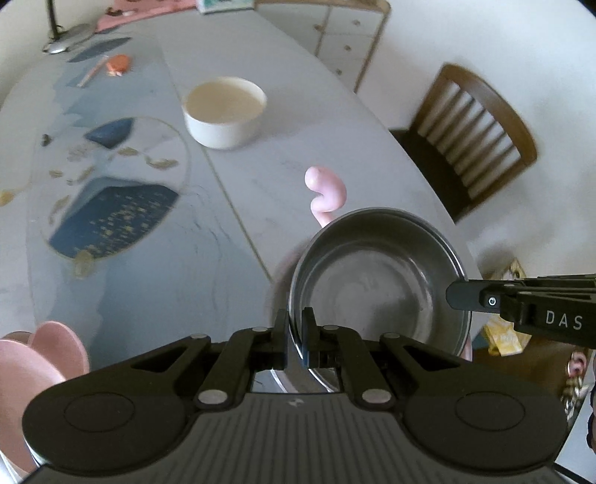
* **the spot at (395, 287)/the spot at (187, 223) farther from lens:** The spot at (187, 223)
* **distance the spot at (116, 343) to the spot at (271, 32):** 72 cm
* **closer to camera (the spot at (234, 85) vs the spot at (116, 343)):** The spot at (116, 343)
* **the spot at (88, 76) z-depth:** 39 cm
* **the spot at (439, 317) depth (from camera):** 17 cm
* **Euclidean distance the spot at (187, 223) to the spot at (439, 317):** 27 cm
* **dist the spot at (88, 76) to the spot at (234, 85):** 38 cm
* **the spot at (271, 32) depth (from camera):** 54 cm
